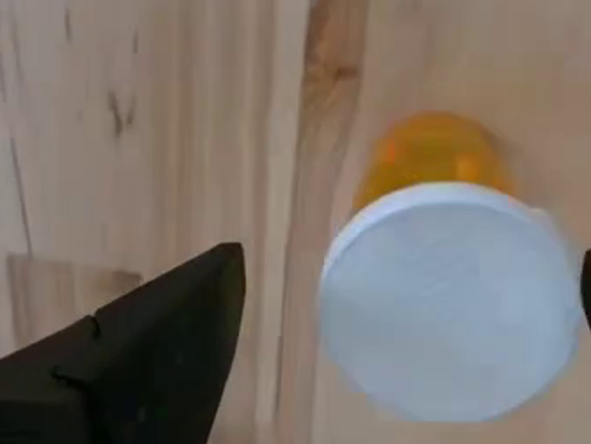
The side offset from the fingertips to the upright pill bottle at 452,289 works out to 0.4 cm right.
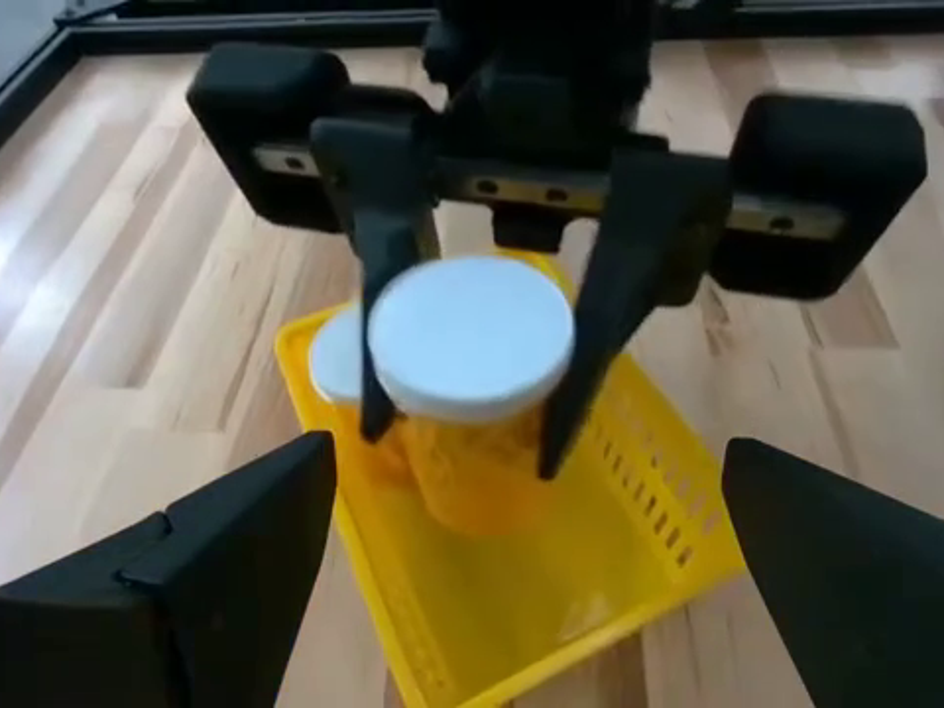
The side offset from the fingertips to the basket at 638,516 works out to 4.9 cm right.
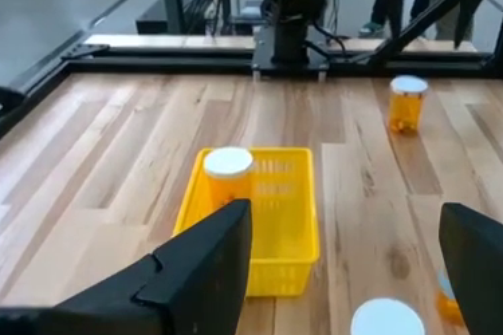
The side offset from the fingertips to the basket at 271,239 works out to 5.0 cm left.
